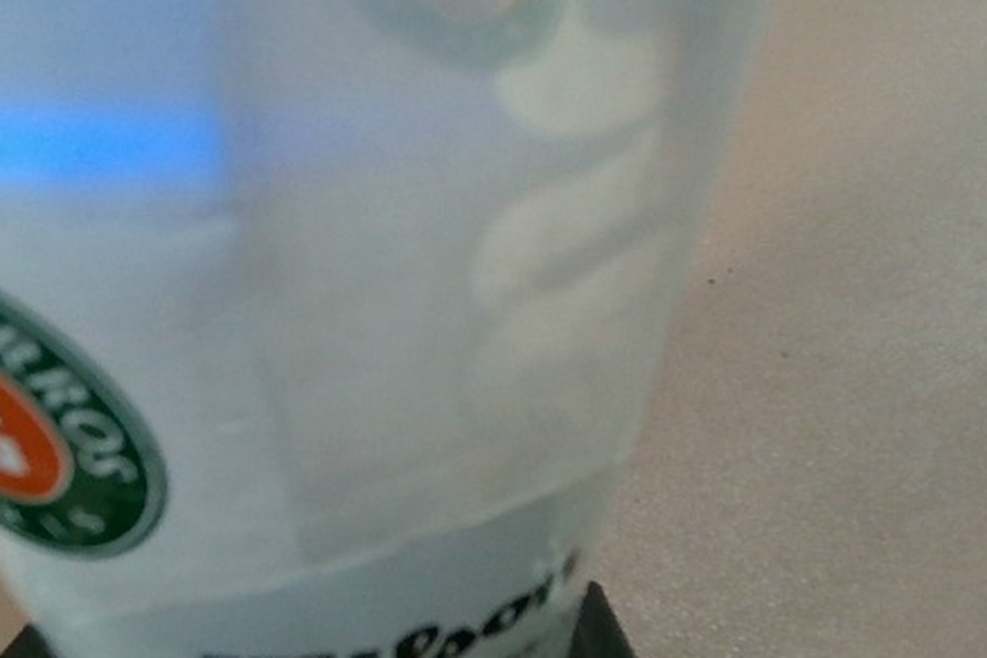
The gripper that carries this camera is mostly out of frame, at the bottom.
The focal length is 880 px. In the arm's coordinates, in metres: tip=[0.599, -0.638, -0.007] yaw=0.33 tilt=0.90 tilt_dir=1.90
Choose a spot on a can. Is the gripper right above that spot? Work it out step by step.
Can: pixel (339, 215)
Where the gripper would land: (335, 646)
Gap right in the image ≈ 0.007 m
Gap up in the image ≈ -0.019 m (measured in the arm's xy plane; from this camera angle, the point appears above the landing spot)
Image right, in the arm's axes = (cos(yaw), sin(yaw)) = (cos(0.33), sin(0.33)) = (0.946, 0.324)
Image up, in the arm's axes = (-sin(yaw), cos(yaw)) = (-0.324, 0.946)
Move = gap right × image right + gap up × image up = 0.007 × (0.946, 0.324) + (-0.019) × (-0.324, 0.946) = (0.013, -0.016) m
Goal = tip + move = (0.599, -0.638) + (0.013, -0.016) = (0.612, -0.654) m
Length of the move = √(0.013² + (-0.016)²) = 0.021 m
Lined up (within 0.02 m)? 0.021 ≥ 0.02, so no
